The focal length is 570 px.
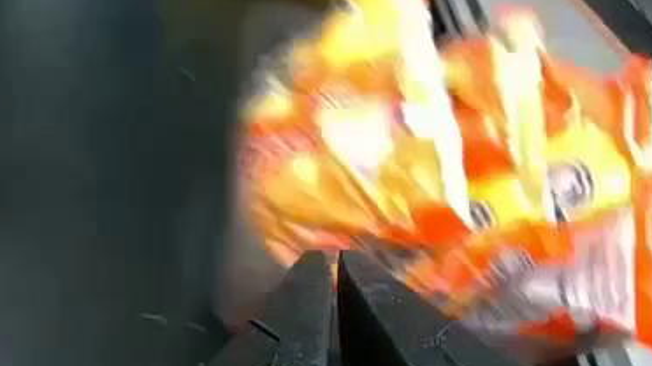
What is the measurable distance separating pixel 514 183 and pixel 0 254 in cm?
20.4

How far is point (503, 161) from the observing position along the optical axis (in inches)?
8.55

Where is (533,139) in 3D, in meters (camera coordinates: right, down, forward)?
(0.078, -0.016, 0.223)

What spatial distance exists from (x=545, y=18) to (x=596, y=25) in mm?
323

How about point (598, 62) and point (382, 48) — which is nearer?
point (382, 48)

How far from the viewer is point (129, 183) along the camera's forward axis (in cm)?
27.1

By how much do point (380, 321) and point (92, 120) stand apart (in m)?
0.246

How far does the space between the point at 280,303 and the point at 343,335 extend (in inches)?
0.76

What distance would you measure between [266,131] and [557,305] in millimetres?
141

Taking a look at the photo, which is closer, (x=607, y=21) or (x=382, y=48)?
(x=382, y=48)

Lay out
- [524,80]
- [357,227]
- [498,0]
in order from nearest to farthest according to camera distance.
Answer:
[357,227] < [524,80] < [498,0]

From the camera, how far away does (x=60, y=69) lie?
0.957ft

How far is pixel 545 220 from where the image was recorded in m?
0.205

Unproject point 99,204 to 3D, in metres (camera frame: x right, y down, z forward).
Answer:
(-0.105, 0.010, 0.257)

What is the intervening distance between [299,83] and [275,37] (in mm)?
163

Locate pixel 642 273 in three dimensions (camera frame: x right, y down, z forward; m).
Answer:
(0.122, 0.035, 0.229)

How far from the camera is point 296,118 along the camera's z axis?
0.224 metres

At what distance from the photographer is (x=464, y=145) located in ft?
0.729

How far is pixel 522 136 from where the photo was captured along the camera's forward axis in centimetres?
22.2

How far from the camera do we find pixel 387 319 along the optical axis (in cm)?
7.7

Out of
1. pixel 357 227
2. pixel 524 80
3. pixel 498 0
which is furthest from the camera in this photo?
pixel 498 0

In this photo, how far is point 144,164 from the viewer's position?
0.280 meters

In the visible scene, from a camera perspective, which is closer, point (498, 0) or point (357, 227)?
point (357, 227)
